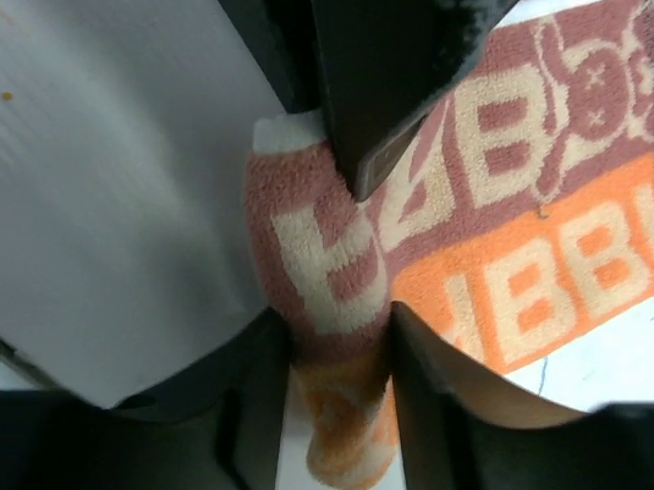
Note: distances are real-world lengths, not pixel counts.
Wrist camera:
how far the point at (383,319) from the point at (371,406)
About 2.7 centimeters apart.
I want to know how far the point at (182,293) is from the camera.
Looks like 14.7 centimeters.
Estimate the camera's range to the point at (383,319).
Approximately 12.8 centimeters.
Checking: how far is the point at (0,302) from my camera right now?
Its depth is about 12.9 centimeters.
